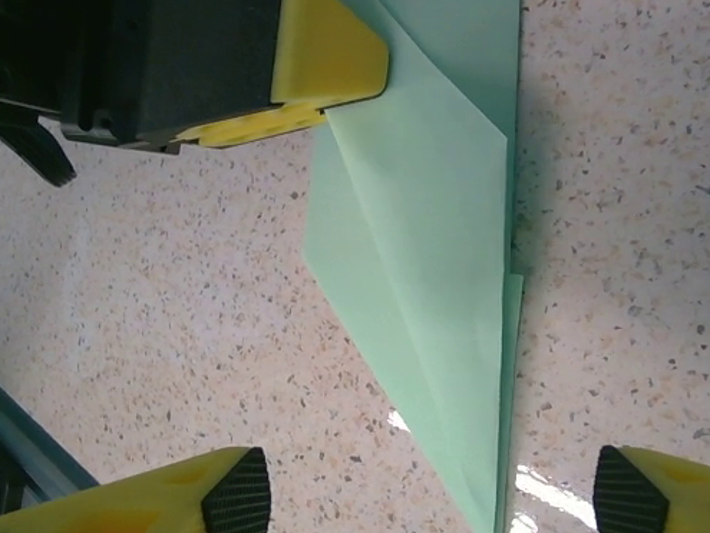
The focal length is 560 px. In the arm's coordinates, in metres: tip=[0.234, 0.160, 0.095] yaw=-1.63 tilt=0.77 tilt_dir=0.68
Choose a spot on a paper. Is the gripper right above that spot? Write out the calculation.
Paper: pixel (408, 234)
Where the gripper would land: (593, 401)
Offset right in the image ~ -0.049 m
Offset up in the image ~ 0.051 m
Image right, in the arm's axes = (cos(yaw), sin(yaw)) = (cos(-1.63), sin(-1.63)) = (-0.059, -0.998)
Image up, in the arm's axes = (-sin(yaw), cos(yaw)) = (0.998, -0.059)
Move = offset right * image right + offset up * image up = -0.049 * (-0.059, -0.998) + 0.051 * (0.998, -0.059) = (0.054, 0.046) m
Target = tip + move = (0.234, 0.160) + (0.054, 0.046) = (0.288, 0.206) m
Distance to move = sqrt(0.054**2 + 0.046**2) = 0.071 m
Lined up (within 0.02 m)? 0.071 >= 0.02, so no
